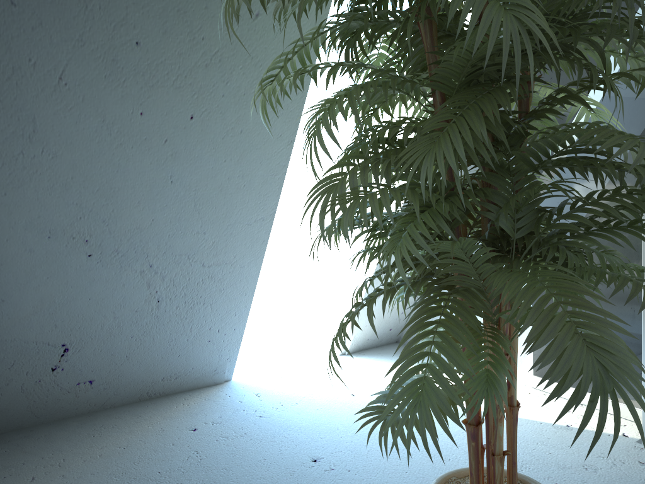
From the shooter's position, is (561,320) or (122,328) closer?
(561,320)

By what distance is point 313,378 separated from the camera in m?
2.90

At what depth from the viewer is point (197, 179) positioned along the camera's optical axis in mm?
2004

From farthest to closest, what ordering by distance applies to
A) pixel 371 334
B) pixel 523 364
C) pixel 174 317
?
pixel 371 334
pixel 523 364
pixel 174 317

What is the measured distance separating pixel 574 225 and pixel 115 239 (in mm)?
1571

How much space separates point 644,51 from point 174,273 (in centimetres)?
176

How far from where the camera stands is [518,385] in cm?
266

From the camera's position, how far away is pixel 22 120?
1.60 metres

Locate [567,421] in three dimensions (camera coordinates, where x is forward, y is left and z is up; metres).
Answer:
(2.24, -0.98, -0.72)

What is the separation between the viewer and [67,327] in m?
2.19

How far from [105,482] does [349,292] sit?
61.8 inches

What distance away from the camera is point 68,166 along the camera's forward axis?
1753mm

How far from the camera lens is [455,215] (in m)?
1.04

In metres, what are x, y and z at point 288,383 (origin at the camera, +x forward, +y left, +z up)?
(2.85, 0.17, -0.72)

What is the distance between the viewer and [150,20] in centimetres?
158

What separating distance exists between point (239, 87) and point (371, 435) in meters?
1.40

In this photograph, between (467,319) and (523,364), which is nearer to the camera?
(467,319)

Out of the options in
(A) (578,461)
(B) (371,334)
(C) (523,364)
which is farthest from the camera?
(B) (371,334)

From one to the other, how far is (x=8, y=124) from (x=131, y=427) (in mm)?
1396

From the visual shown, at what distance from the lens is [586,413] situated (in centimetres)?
75

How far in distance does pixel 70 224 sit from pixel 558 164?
5.04 feet

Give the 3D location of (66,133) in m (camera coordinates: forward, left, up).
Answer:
(1.68, 0.77, 0.32)

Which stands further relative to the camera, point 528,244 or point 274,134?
point 274,134
